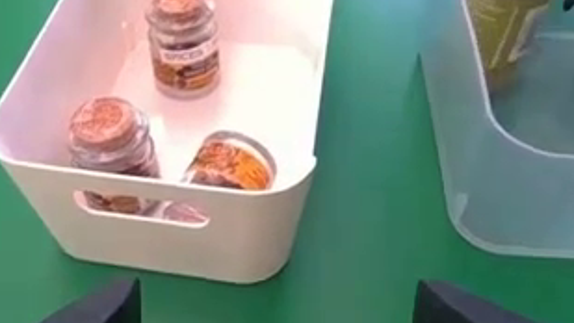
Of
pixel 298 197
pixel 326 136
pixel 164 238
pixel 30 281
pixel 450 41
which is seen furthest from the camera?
pixel 326 136

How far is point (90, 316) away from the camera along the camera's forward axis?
82 millimetres

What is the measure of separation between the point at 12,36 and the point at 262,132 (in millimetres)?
202

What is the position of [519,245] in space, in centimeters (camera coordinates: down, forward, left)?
(4.2, 30.5, -11.1)

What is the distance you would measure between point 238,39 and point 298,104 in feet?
0.225

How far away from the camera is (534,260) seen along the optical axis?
0.309 metres

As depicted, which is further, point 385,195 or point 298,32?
point 298,32

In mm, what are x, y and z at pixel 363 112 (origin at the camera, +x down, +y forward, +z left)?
(-29, 375, -44)

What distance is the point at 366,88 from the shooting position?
0.390 metres

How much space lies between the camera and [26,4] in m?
0.436

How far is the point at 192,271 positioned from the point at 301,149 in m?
0.102

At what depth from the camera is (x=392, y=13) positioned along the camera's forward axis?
0.441 metres

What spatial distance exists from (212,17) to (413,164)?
0.458 ft

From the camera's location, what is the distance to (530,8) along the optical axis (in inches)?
13.16

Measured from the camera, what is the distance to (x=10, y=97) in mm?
250

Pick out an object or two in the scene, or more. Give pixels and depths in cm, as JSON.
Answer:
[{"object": "white bin", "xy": [49, 171], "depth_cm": 22.7}]

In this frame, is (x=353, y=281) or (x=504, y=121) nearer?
(x=353, y=281)

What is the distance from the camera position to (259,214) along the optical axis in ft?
0.766
